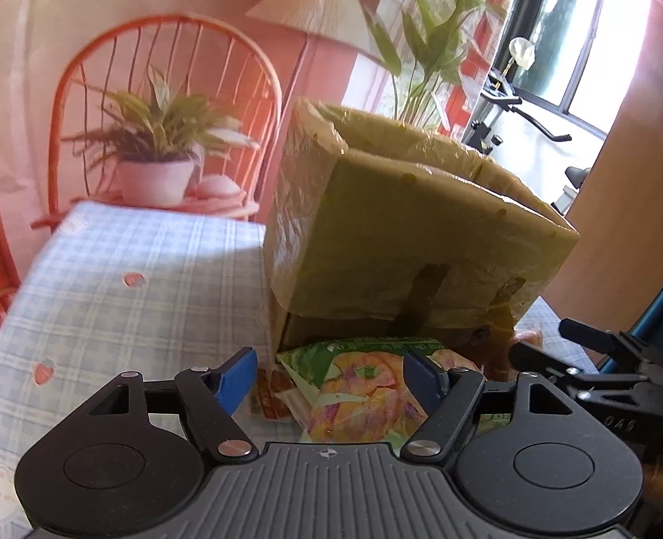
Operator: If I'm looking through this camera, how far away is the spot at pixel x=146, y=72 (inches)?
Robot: 13.9 inches
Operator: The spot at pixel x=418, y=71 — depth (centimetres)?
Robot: 56.6 centimetres
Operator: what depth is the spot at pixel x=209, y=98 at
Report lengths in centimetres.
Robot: 43.8 centimetres
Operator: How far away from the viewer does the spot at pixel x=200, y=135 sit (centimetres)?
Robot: 47.2 centimetres
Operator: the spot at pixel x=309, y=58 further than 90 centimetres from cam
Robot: no
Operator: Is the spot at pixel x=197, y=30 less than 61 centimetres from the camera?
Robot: yes
